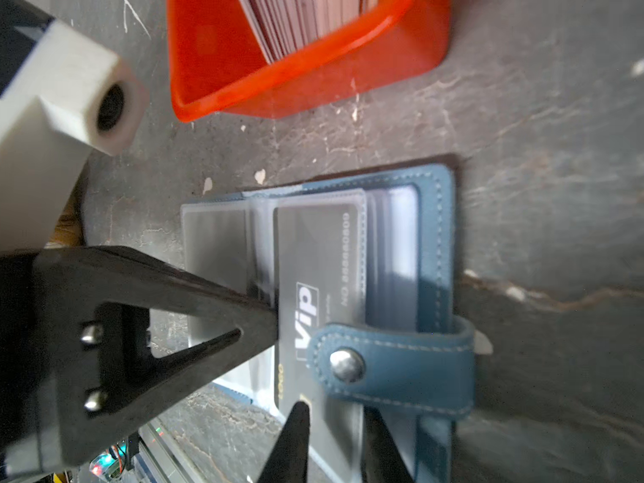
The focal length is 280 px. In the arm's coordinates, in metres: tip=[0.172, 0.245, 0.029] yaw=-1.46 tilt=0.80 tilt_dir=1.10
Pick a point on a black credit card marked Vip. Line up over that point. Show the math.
Black credit card marked Vip: at (320, 246)
Going straight down, the gripper lands at: (337, 412)
Offset right in the picture ≈ -0.008 m
Offset up in the picture ≈ 0.052 m
Picture right, in the arm's axes = (cos(yaw), sin(yaw)) = (cos(-1.46), sin(-1.46)) = (0.111, -0.994)
Picture up, in the arm's axes = (-sin(yaw), cos(yaw)) = (0.994, 0.111)
Move = offset right × picture right + offset up × picture up = -0.008 × (0.111, -0.994) + 0.052 × (0.994, 0.111) = (0.051, 0.014) m
Goal = tip + move = (0.172, 0.245) + (0.051, 0.014) = (0.223, 0.259) m
Distance to move = √(0.051² + 0.014²) = 0.053 m
Already lined up (within 0.02 m)? 0.053 ≥ 0.02, so no
